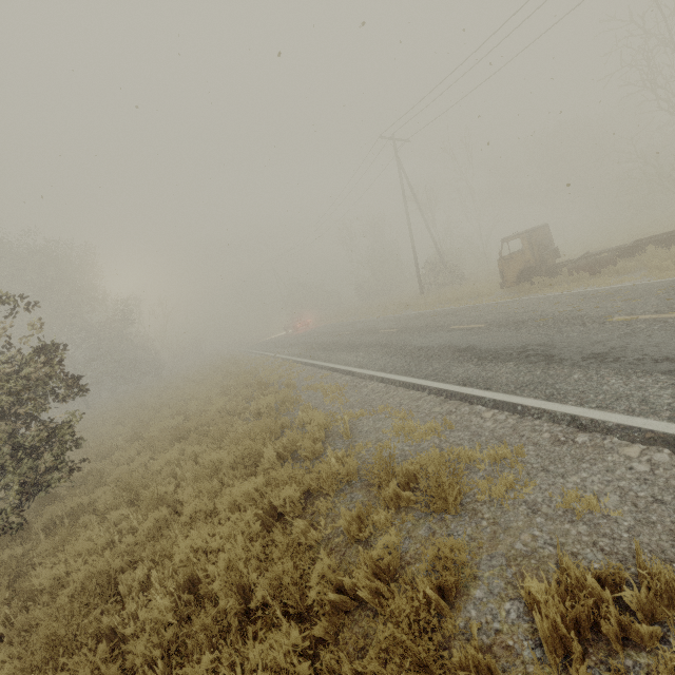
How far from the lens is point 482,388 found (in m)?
6.29

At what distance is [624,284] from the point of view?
10539 mm

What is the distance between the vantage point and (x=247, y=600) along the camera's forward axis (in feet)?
12.0

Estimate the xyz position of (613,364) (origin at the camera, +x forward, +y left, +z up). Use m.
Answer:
(5.33, -4.35, -0.42)

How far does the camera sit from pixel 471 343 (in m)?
9.02

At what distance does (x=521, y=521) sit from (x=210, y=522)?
445 centimetres

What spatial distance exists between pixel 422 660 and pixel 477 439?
3139 mm

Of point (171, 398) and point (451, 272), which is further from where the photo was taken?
point (451, 272)

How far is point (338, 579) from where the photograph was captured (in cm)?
327

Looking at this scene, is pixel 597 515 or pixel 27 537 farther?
pixel 27 537

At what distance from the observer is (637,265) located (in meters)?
12.8

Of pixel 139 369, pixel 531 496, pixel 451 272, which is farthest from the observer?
pixel 139 369

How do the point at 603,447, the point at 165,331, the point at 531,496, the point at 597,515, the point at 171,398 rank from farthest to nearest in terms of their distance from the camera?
the point at 165,331
the point at 171,398
the point at 603,447
the point at 531,496
the point at 597,515

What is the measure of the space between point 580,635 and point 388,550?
154 centimetres

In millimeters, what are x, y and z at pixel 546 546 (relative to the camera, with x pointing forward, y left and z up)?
(3016, -1871, -1871)

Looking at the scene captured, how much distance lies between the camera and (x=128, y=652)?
3.53 meters

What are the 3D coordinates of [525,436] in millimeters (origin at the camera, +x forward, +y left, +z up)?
(4688, -2615, -1370)

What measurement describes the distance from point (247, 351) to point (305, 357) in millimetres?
18442

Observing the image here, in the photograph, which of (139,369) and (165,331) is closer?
(139,369)

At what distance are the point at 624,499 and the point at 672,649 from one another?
4.46ft
